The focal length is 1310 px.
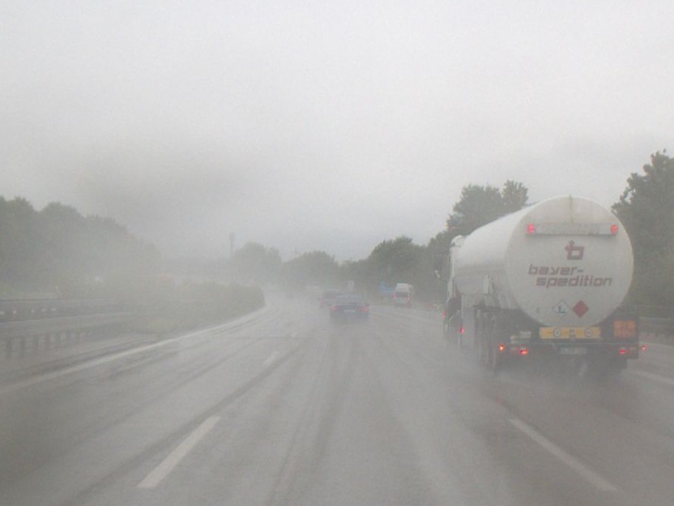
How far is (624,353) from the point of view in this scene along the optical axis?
23.0m

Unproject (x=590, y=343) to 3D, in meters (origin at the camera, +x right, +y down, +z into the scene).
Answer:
(4.50, 1.53, 23.09)

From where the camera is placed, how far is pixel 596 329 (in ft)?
75.8

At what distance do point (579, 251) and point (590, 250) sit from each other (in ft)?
0.61

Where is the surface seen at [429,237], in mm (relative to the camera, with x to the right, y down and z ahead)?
(1653, -254, 23291)

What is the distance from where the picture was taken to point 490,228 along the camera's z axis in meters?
23.2

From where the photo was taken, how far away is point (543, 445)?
75.5 feet

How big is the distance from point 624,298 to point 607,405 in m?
1.83

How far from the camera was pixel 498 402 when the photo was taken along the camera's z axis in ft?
75.7

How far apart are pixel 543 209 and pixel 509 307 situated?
1760 millimetres

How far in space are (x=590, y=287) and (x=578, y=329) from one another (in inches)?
29.1

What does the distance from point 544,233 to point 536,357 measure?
6.91 feet

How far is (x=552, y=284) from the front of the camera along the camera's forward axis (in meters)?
23.1

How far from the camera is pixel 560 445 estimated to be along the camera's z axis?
75.4 ft

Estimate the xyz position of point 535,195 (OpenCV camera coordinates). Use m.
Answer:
(3.53, -0.96, 23.16)

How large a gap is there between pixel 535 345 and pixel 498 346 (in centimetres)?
65

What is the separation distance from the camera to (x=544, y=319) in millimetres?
23191

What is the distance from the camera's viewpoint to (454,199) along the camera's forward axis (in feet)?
76.5
